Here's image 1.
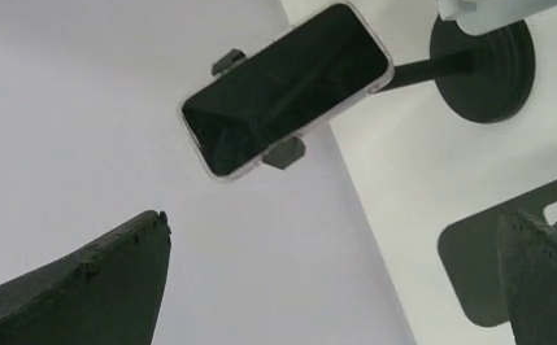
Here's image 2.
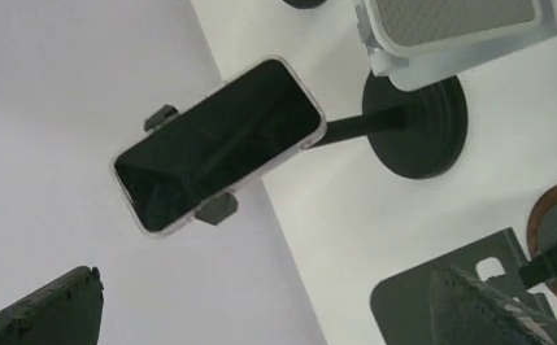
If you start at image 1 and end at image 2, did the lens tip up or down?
up
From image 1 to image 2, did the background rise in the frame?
no
